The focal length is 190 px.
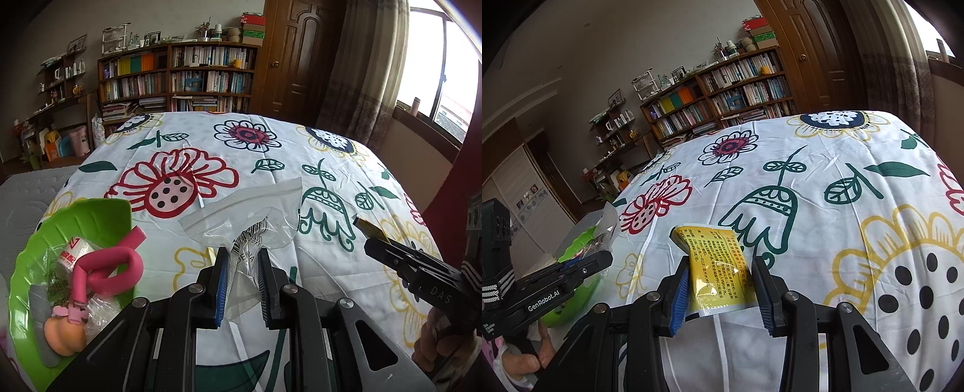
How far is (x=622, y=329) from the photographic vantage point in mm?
59

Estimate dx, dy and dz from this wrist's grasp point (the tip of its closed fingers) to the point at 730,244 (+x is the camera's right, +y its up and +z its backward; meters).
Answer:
(0.003, 0.014, -0.001)

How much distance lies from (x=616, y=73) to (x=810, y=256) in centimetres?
283.5

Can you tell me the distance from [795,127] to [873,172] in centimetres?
21.6

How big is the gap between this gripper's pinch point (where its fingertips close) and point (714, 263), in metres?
0.020

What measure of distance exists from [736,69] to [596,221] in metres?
1.909

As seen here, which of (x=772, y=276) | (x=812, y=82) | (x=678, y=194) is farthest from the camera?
(x=812, y=82)

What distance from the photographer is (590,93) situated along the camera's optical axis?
1.871m

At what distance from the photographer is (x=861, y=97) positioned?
118.2 centimetres

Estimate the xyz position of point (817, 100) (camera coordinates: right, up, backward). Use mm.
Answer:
(917, 1107, -1410)

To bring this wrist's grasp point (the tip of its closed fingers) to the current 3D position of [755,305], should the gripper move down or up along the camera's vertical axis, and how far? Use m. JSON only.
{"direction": "down", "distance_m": 0.021}

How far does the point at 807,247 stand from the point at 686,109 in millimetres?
2023

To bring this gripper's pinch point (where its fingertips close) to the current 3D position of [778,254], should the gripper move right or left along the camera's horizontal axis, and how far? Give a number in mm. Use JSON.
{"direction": "right", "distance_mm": 50}

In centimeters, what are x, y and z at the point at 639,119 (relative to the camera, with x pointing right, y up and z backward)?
(-113.4, 125.5, -207.3)

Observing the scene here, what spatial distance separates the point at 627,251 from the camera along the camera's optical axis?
0.270 metres

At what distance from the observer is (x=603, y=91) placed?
1.838 meters

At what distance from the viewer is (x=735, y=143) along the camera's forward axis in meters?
0.397

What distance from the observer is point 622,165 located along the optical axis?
273.6 centimetres

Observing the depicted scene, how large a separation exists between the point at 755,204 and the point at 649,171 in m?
0.411

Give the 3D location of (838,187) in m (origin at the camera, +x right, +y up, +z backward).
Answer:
(0.137, 0.030, -0.193)

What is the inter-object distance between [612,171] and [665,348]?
3167 mm

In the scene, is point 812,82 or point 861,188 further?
point 812,82

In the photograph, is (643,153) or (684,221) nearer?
(684,221)

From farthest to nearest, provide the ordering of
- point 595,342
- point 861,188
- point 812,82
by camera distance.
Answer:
point 812,82
point 861,188
point 595,342

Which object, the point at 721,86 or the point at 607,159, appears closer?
the point at 721,86

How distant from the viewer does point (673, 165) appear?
0.464m

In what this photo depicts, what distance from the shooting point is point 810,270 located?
0.144 metres
